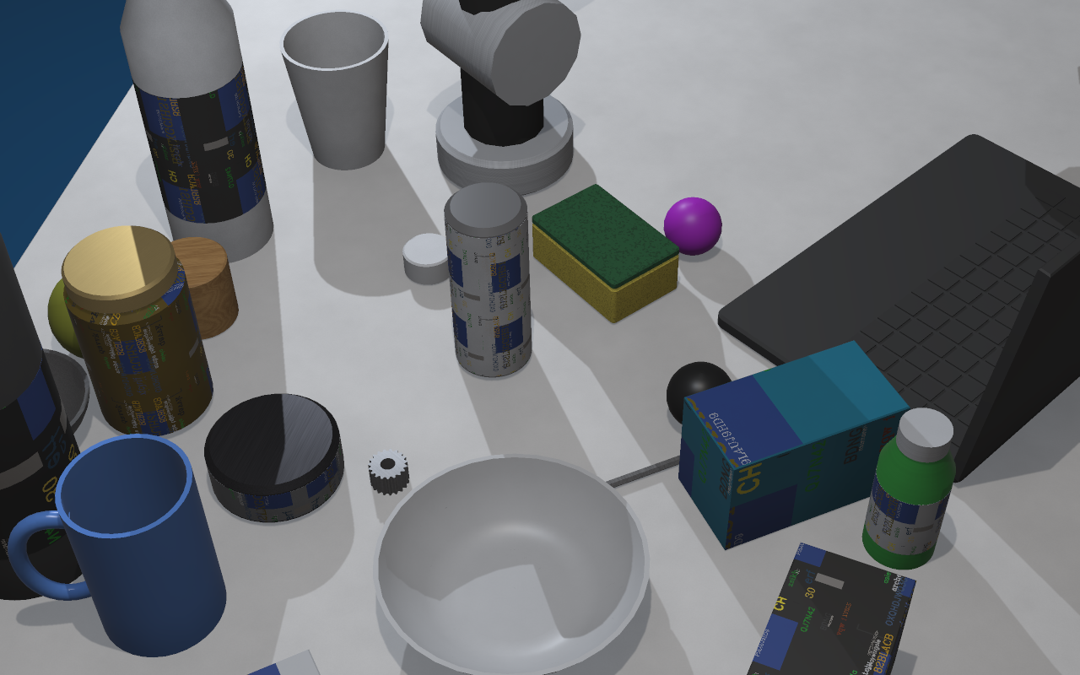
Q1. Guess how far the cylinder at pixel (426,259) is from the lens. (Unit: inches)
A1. 42.1

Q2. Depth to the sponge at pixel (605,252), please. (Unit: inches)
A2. 41.0

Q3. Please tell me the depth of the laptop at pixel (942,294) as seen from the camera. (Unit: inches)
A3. 41.2

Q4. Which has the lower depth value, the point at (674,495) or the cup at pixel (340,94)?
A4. point at (674,495)

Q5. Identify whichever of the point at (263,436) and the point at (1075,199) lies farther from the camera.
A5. point at (1075,199)

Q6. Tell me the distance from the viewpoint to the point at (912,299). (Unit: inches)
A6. 41.0

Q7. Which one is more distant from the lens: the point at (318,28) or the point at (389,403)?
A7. point at (318,28)

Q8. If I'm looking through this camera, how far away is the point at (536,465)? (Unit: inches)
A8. 35.9

